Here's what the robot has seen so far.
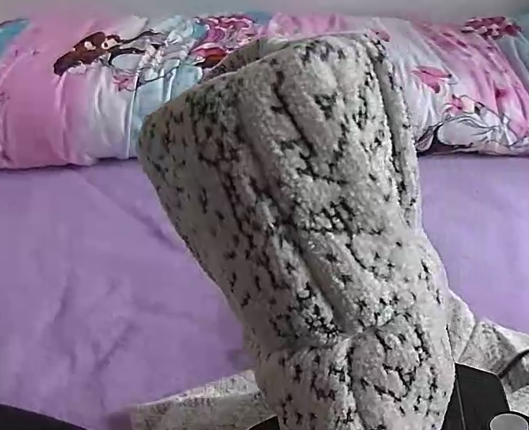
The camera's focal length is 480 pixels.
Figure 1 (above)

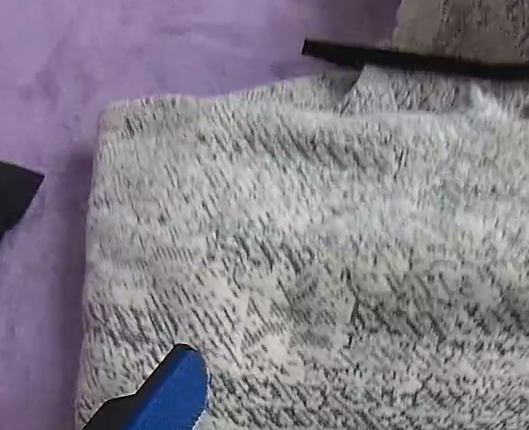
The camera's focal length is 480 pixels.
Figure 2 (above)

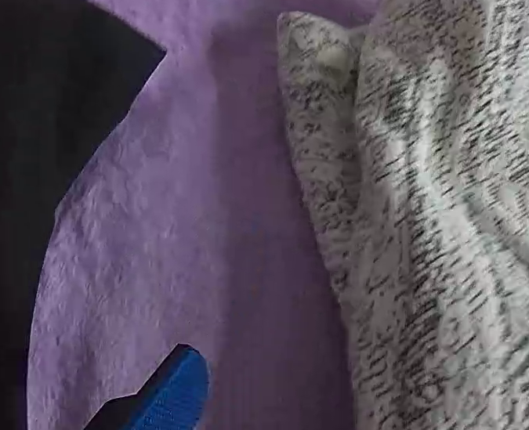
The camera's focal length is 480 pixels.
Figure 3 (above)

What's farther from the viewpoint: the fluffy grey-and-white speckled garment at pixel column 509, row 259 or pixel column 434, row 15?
pixel column 434, row 15
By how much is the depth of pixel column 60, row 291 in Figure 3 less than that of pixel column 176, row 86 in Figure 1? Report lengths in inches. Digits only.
25.5
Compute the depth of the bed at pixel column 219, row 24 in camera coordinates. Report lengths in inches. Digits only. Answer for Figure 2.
15.7
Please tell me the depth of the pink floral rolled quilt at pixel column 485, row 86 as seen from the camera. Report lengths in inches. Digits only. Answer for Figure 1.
33.8
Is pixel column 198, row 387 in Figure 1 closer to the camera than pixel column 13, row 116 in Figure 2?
nope
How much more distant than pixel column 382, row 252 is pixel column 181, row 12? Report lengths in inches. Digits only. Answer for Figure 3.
2.7
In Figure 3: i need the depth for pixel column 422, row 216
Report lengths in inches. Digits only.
6.0
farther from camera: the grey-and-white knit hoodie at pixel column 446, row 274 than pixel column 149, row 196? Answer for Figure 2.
nope
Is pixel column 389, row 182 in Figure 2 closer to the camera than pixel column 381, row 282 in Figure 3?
nope
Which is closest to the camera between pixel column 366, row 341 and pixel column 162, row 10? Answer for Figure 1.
pixel column 366, row 341
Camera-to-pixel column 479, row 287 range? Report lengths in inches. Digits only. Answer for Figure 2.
6.1
